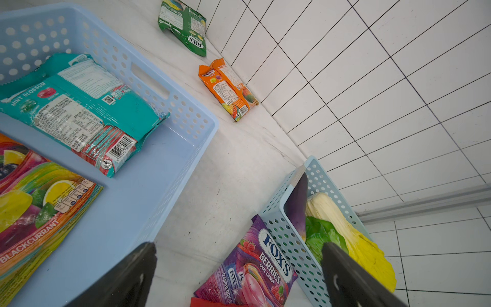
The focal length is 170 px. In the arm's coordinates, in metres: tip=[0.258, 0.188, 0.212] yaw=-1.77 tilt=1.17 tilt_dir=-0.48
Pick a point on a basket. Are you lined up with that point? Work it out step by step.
Basket: at (311, 280)
Going straight down, the gripper lands at: (157, 270)
Gap right in the picture ~ 0.262 m
Gap up in the picture ~ -0.005 m
Picture right, in the arm's axes = (cos(yaw), sin(yaw)) = (cos(-1.77), sin(-1.77)) = (-0.198, -0.980)
Picture up, in the arm's axes = (-sin(yaw), cos(yaw)) = (0.980, -0.198)
Move = gap right * picture right + gap up * picture up = 0.262 * (-0.198, -0.980) + (-0.005) * (0.980, -0.198) = (-0.057, -0.256) m
New position = tip + move = (0.258, 0.188) + (-0.057, -0.256) = (0.201, -0.068) m
Length of the move = sqrt((-0.057)**2 + (-0.256)**2) = 0.262 m
Lined up (within 0.02 m)? 0.262 >= 0.02, so no
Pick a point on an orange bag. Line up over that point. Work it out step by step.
Orange bag: at (234, 96)
Going straight down, the gripper lands at: (157, 270)
Gap right in the picture ~ 0.084 m
Gap up in the picture ~ 0.361 m
Picture right, in the arm's axes = (cos(yaw), sin(yaw)) = (cos(-1.77), sin(-1.77)) = (-0.198, -0.980)
Picture up, in the arm's axes = (-sin(yaw), cos(yaw)) = (0.980, -0.198)
Move = gap right * picture right + gap up * picture up = 0.084 * (-0.198, -0.980) + 0.361 * (0.980, -0.198) = (0.337, -0.154) m
New position = tip + move = (0.258, 0.188) + (0.337, -0.154) = (0.595, 0.034) m
Length of the move = sqrt(0.337**2 + (-0.154)**2) = 0.371 m
Lined up before moving (within 0.02 m)? 0.371 >= 0.02, so no
